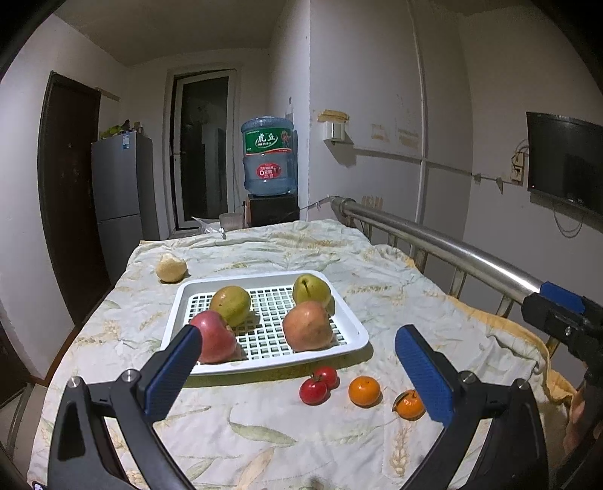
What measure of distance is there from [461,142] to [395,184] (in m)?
0.674

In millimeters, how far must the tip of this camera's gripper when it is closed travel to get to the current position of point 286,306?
320

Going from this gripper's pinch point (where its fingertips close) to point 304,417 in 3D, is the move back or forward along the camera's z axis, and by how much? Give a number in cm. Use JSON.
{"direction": "forward", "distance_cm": 10.2}

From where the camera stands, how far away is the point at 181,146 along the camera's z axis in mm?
2261

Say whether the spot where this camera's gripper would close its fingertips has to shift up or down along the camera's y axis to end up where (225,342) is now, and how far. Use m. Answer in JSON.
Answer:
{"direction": "down", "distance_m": 0.074}

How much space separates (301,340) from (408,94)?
50.76 inches

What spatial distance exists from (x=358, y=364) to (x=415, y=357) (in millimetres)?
263

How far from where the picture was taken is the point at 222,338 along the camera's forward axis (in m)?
0.274

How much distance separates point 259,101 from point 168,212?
159.9 cm

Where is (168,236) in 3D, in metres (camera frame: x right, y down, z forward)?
(-1.478, -0.265, 2.353)

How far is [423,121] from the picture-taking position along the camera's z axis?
0.970 m

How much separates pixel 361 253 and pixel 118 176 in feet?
6.662

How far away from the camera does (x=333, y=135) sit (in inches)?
33.99

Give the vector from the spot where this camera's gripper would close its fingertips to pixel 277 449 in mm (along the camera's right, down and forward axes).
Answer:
(-22, 173, 60)

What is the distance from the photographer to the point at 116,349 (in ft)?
0.941

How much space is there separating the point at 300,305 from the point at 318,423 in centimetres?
16.7

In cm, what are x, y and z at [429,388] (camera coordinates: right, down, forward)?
(5.1, 5.0, 6.9)

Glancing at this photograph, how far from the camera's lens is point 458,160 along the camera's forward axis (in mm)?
1120

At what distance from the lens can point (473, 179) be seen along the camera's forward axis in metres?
1.194

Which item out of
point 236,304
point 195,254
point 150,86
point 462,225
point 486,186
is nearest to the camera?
point 236,304

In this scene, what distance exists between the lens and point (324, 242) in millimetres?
746

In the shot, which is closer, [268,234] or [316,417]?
[316,417]

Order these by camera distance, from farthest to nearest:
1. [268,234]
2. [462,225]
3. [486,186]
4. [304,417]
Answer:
1. [462,225]
2. [486,186]
3. [268,234]
4. [304,417]

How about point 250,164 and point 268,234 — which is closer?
point 268,234

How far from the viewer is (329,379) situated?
27.4 centimetres

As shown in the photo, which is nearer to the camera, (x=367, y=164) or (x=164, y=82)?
(x=367, y=164)

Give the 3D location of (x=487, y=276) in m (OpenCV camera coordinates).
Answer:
(0.386, 0.036, 0.353)
